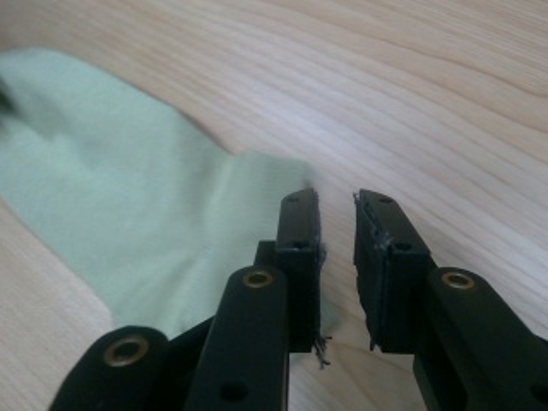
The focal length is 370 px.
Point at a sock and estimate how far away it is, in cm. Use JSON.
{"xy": [124, 213], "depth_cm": 15.3}
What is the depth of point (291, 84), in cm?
16.6
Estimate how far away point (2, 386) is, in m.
0.137
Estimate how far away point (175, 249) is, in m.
0.145
